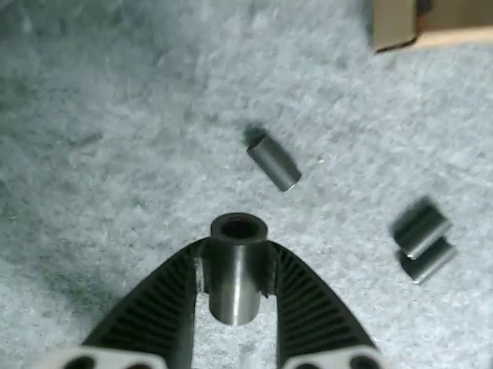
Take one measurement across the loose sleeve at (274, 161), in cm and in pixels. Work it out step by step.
Actual size ~ 1.9 cm
Edges: (264, 171), (286, 151)
Size in the image = sqrt((286 - 264)**2 + (171 - 151)**2) = 30 px
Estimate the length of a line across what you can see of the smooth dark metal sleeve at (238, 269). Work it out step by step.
Actual size ~ 1.9 cm
Edges: (209, 269), (267, 269)
Size in the image = 267 - 209 = 58 px
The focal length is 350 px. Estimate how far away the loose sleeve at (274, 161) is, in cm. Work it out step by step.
Distance from the camera = focal length * actual size / size in the image = 350 * 1.9 / 30 = 22.2 cm
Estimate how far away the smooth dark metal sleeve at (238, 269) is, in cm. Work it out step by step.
Distance from the camera = focal length * actual size / size in the image = 350 * 1.9 / 58 = 11.5 cm
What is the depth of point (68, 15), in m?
0.194
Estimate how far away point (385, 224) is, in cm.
23.5
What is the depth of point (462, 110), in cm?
21.5
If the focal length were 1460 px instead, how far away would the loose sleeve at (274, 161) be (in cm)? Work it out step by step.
Distance from the camera = focal length * actual size / size in the image = 1460 * 1.9 / 30 = 92.5 cm
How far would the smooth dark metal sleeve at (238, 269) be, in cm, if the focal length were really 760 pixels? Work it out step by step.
Distance from the camera = focal length * actual size / size in the image = 760 * 1.9 / 58 = 24.9 cm
